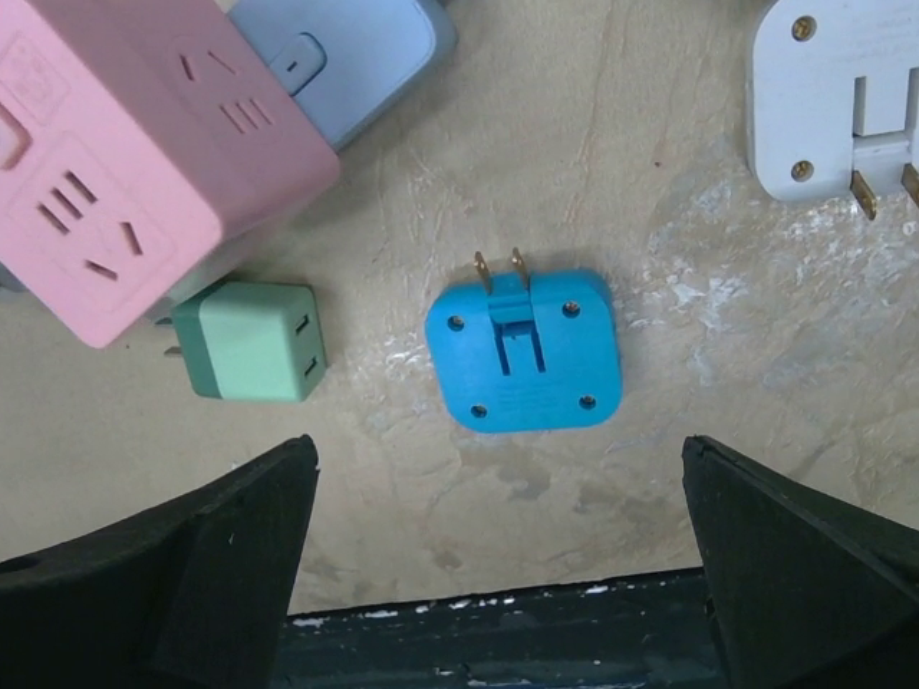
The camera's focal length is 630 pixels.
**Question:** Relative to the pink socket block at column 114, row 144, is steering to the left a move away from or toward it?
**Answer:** toward

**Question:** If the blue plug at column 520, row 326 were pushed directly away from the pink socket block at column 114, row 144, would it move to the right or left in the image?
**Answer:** right

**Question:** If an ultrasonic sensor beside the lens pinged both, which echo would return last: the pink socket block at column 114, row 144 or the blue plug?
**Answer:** the blue plug

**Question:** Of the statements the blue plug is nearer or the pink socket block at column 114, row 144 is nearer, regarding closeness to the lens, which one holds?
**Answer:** the pink socket block is nearer

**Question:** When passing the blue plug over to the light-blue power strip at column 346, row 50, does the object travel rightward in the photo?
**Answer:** no

